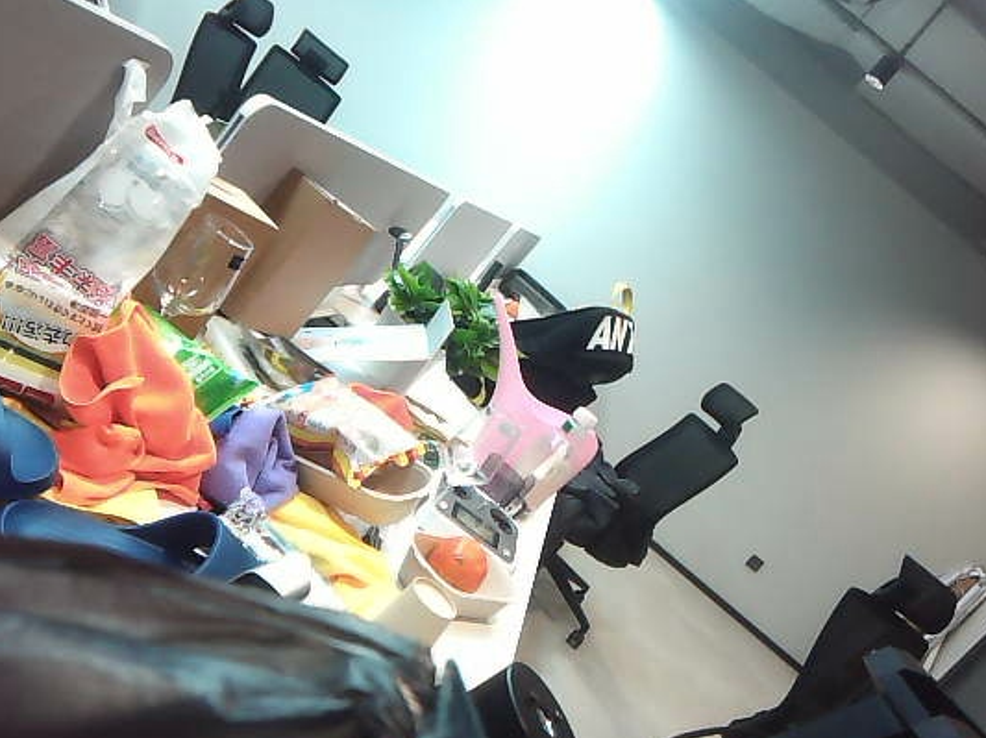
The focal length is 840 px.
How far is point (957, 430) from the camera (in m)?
5.070
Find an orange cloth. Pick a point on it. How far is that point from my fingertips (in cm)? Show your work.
Where the fingertips would meet: at (425, 690), depth ≈ 9.5 cm
Orange cloth: at (141, 435), depth ≈ 78.4 cm
Ahead = object depth - fingertip depth = 78.4 - 9.5 = 68.9 cm
Right of the fingertips ≈ -33.1 cm
Down from the fingertips ≈ 3.8 cm
Total distance = √(ahead² + right² + down²) = √(68.9² + (-33.1)² + 3.8²) = 76.5 cm
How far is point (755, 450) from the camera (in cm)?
513.4
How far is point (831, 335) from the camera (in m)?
5.049
